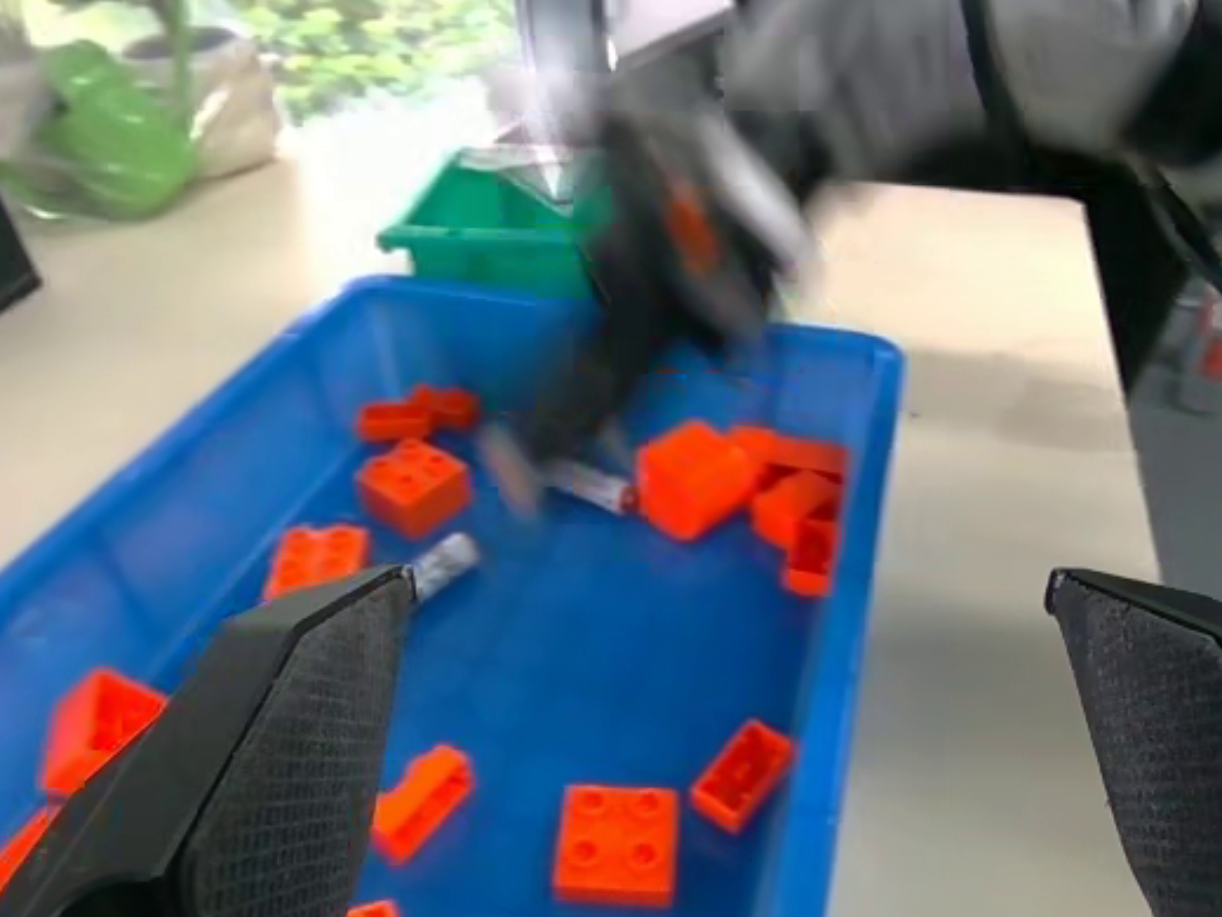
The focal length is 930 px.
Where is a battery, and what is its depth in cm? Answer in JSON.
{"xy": [452, 558], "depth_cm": 30.8}
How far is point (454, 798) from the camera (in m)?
0.25
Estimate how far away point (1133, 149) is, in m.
0.25
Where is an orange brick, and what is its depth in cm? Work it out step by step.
Location: (619, 831)
Edges: (559, 844), (674, 849)
Apparent span = √((674 - 559)² + (849 - 844)²) = 115 px
Physical span ≈ 2.9 cm
Depth = focal length × physical span / apparent span = 930 × 2.9 / 115 = 23.5 cm
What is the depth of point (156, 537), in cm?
28.4
